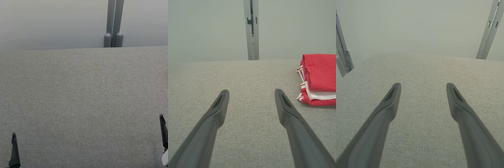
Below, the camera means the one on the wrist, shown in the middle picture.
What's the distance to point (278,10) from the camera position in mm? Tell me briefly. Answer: Estimated at 633mm.
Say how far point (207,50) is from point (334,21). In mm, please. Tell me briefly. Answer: About 792mm, straight-line.
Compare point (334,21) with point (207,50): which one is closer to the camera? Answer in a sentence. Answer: The closer one is point (334,21).
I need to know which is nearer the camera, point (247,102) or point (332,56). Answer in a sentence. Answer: Point (247,102) is nearer the lens.
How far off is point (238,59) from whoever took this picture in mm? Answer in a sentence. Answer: Point (238,59) sits about 809mm away.
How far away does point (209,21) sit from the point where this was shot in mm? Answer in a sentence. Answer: Its depth is about 684mm.
